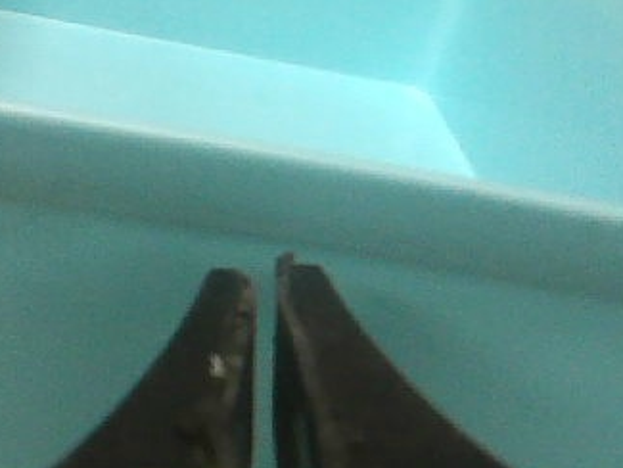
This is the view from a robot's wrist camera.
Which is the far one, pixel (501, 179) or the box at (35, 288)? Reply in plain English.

My answer is pixel (501, 179).

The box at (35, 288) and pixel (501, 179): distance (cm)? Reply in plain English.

Roughly 25.8 cm in a straight line.

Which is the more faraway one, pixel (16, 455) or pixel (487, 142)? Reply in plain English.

Pixel (487, 142).

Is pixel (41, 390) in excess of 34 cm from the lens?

No.

